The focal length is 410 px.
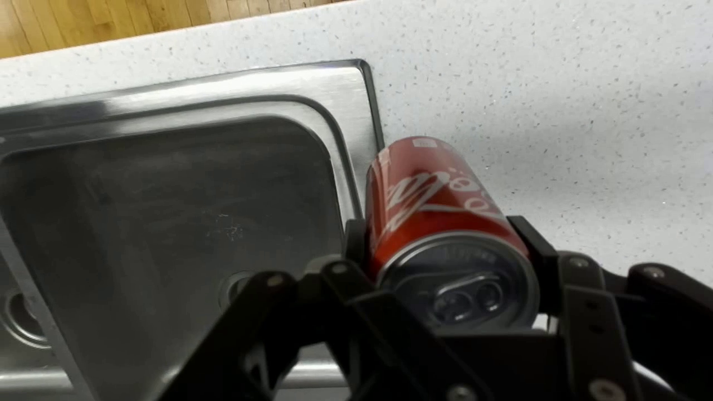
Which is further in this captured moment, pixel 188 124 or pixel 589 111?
pixel 188 124

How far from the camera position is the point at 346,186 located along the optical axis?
366 mm

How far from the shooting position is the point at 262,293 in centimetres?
11.0

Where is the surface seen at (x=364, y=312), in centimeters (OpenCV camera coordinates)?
(0.1, 2.6, 9.2)

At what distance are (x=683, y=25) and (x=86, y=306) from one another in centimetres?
67.5

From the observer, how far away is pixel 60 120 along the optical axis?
369mm

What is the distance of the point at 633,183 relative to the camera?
1.114ft

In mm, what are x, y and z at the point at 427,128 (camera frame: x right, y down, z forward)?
(56, -56, 340)

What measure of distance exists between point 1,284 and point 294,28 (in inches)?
25.73

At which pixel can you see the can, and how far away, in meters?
(434, 190), 0.151 meters

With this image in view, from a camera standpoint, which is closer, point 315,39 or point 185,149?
point 315,39

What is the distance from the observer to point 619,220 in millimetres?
353

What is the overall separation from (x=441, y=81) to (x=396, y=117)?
4.6cm

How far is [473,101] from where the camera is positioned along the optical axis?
0.328 metres

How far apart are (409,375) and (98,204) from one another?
0.581m

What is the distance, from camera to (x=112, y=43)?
341mm

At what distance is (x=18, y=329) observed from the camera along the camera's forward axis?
0.670 meters

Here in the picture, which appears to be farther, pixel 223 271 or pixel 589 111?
pixel 223 271
